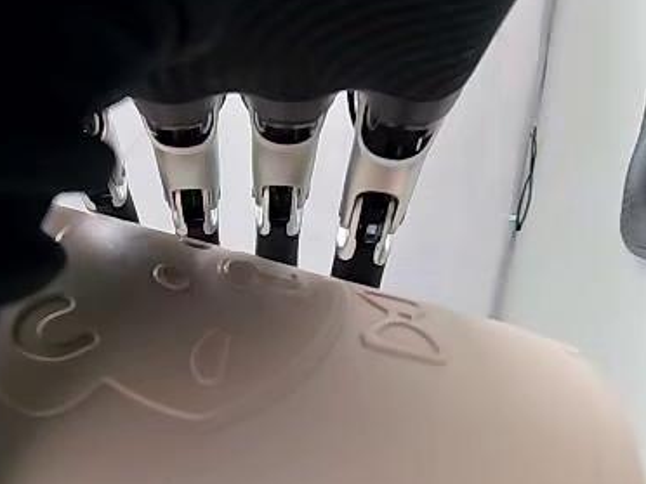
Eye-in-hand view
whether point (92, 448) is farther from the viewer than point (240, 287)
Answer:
nope
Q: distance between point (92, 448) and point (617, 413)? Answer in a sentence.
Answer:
Taking depth into account, point (92, 448) and point (617, 413) are 8.7 centimetres apart.
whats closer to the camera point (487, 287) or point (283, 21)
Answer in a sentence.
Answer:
Out of point (487, 287) and point (283, 21), closest to the camera is point (283, 21).
